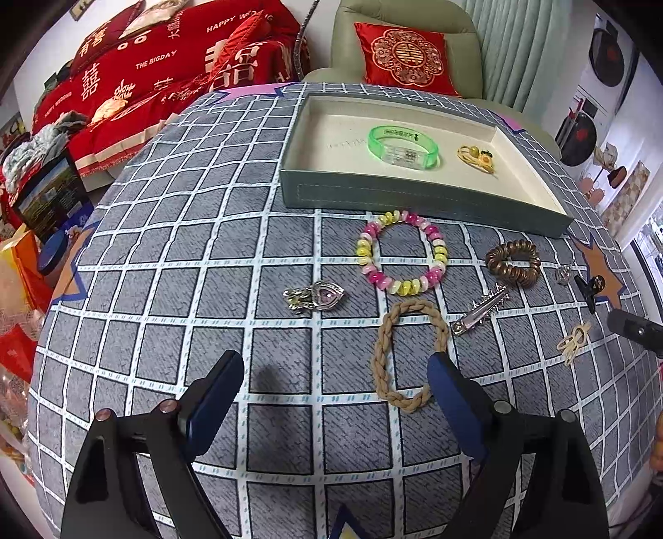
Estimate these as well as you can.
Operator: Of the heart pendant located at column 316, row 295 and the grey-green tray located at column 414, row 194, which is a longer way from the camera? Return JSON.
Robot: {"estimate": "grey-green tray"}
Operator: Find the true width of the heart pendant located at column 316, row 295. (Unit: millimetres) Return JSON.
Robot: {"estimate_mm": 15}
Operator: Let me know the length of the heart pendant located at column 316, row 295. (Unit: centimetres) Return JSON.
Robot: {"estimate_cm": 3.4}
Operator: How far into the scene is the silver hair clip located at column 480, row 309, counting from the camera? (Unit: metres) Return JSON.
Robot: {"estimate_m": 0.144}
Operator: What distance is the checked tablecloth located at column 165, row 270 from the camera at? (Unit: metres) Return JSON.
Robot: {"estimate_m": 0.156}
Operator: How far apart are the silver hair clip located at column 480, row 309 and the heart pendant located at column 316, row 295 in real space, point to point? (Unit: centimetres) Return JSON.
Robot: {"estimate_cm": 10.4}
